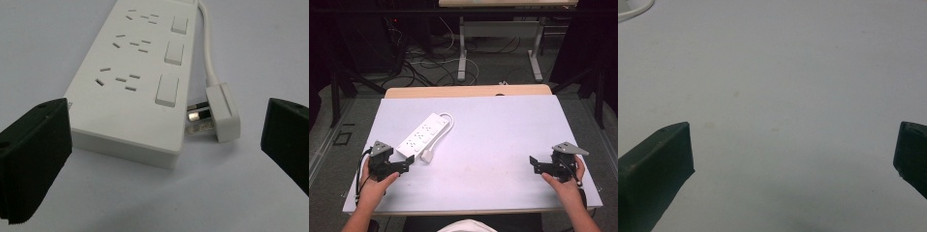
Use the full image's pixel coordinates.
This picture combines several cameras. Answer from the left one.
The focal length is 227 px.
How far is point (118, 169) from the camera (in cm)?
15.3
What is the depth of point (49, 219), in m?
0.130
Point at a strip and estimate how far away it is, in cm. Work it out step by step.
Position in the image: (133, 80)
Opposite edges: (82, 65), (189, 78)
Span in the image = sqrt((189 - 82)^2 + (78 - 65)^2) = 108 px
Physical span: about 8.4 cm
Distance = focal length * physical span / span in the image = 227 * 8.4 / 108 = 17.7 cm
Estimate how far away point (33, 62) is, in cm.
20.2
